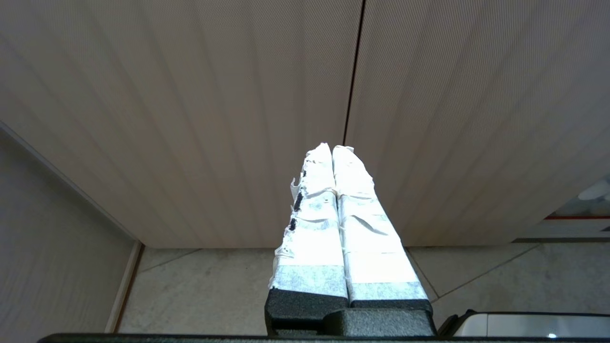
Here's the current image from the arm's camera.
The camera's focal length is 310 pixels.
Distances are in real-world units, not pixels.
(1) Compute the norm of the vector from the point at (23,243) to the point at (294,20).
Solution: 511mm
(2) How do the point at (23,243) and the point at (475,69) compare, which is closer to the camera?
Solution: the point at (475,69)
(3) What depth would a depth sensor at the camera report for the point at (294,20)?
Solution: 269mm
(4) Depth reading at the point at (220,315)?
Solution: 685mm
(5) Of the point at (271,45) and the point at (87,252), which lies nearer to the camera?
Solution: the point at (271,45)
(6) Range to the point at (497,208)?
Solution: 569mm
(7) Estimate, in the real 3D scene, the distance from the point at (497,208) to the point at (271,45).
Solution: 508mm
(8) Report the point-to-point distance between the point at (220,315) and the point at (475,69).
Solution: 665mm
